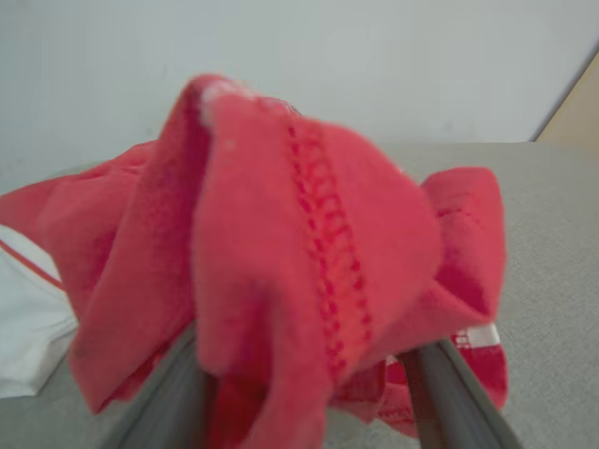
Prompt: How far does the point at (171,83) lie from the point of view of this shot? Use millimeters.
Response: Approximately 475 mm.

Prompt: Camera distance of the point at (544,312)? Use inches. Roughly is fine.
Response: Approximately 8 in.

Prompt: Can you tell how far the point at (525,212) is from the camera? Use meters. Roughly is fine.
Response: Approximately 0.30 m.

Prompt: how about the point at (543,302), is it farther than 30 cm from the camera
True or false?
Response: False.

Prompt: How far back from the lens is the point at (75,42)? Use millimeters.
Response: Approximately 405 mm.

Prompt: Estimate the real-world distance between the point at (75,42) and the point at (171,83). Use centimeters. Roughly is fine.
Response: Approximately 12 cm.

